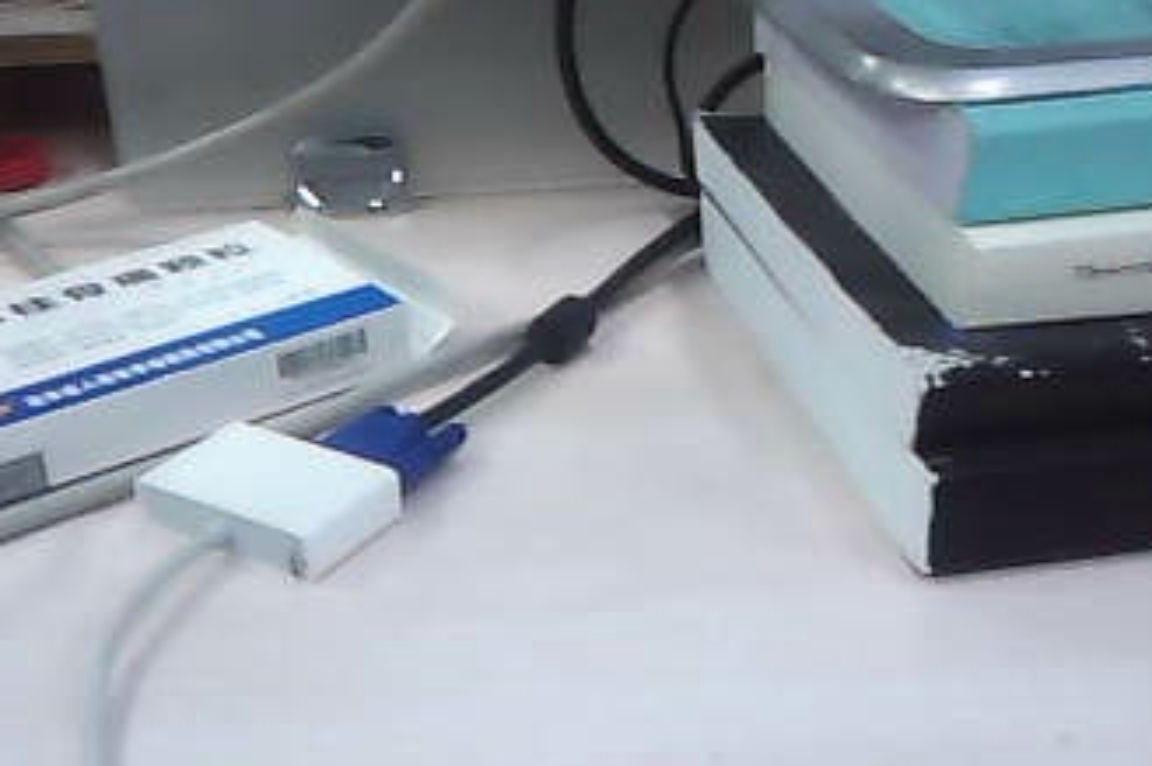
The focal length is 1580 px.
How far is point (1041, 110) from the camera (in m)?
0.39
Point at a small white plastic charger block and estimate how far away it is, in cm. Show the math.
Location: (292, 505)
Endpoints: (163, 461), (375, 532)
Apparent size = √((375 - 163)² + (532 - 461)²) = 224 px
True size ≈ 6.3 cm
Depth = focal length × true size / apparent size = 1580 × 6.3 / 224 = 44.4 cm
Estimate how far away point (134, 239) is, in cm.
60.8
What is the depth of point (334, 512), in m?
0.41
